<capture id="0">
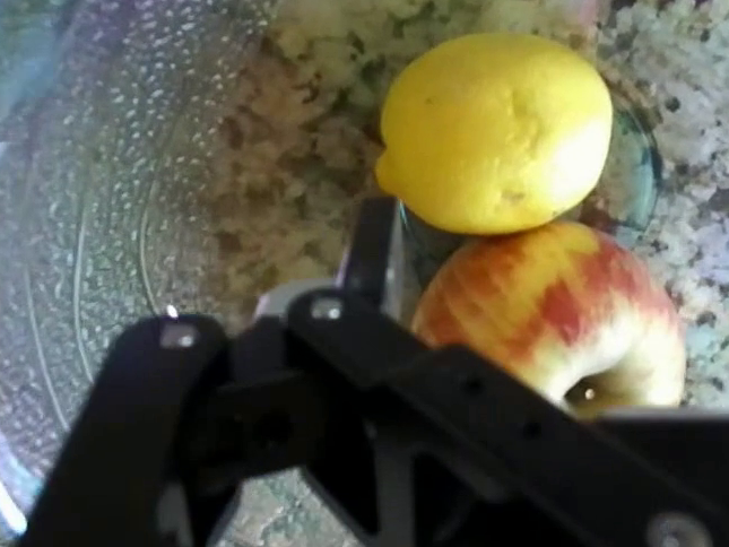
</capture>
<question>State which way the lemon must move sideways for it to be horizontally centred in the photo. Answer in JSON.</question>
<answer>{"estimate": "left"}</answer>
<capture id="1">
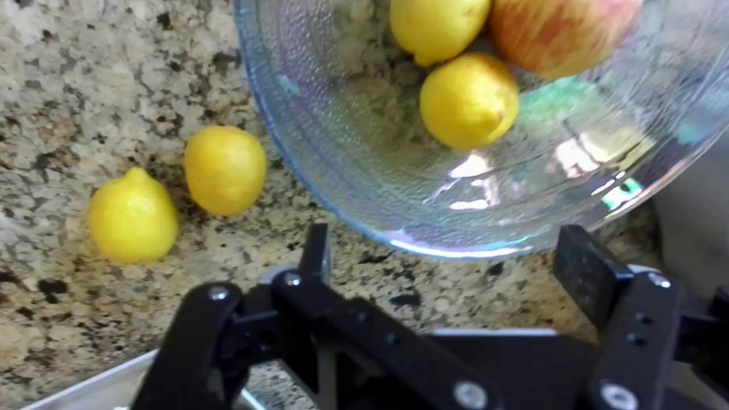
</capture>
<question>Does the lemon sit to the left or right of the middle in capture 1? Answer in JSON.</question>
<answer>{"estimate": "left"}</answer>
